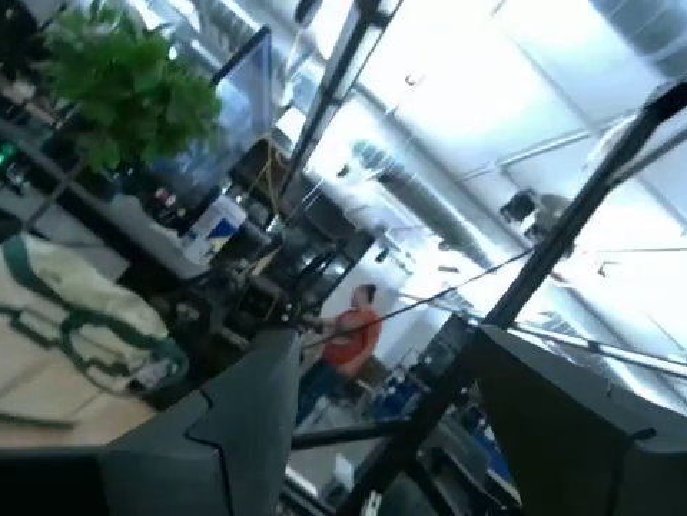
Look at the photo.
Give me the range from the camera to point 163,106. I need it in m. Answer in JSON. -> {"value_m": 0.58}
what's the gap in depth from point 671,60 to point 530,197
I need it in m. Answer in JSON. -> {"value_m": 1.87}
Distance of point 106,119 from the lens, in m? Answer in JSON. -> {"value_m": 0.57}
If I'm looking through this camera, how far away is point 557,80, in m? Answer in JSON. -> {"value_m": 3.14}
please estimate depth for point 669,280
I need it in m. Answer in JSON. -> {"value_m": 4.10}
